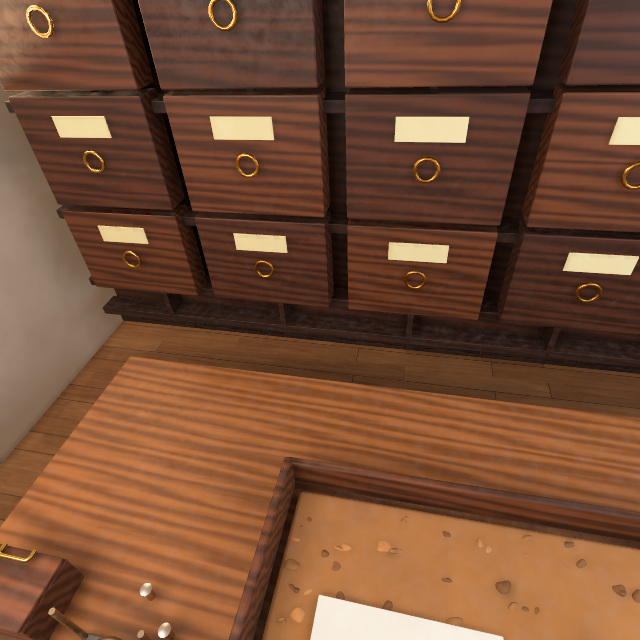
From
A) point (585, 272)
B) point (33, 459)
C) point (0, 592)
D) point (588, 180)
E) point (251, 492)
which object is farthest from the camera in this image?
point (33, 459)

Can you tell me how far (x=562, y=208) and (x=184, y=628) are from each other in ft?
6.274

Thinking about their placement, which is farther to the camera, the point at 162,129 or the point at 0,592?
the point at 162,129

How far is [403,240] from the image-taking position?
1922 millimetres

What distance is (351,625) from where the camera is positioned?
1.127 metres

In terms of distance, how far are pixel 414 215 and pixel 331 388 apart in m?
0.814

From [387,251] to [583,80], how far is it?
91.6 centimetres

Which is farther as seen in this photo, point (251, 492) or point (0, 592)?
point (251, 492)

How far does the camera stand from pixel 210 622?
121.4cm

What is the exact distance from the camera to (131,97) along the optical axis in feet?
5.790

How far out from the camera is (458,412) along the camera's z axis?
1.718 metres

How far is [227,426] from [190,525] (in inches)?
15.55

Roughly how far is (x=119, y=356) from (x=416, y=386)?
2.131 meters

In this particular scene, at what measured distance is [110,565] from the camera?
1.345 meters

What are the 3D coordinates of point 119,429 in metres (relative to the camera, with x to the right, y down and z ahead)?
(-0.805, 0.440, 1.742)

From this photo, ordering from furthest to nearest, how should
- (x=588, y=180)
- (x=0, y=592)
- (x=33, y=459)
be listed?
(x=33, y=459)
(x=588, y=180)
(x=0, y=592)

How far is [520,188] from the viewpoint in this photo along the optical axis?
6.138 feet

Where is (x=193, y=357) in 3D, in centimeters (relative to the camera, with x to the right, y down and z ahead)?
(-91.2, 27.0, 312.6)

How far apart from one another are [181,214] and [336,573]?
171.1 centimetres

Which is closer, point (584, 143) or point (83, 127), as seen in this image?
point (584, 143)

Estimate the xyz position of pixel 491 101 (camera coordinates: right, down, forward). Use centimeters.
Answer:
(59.7, -76.1, 151.1)

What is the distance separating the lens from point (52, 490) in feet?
5.090

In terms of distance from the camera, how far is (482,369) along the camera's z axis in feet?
9.479
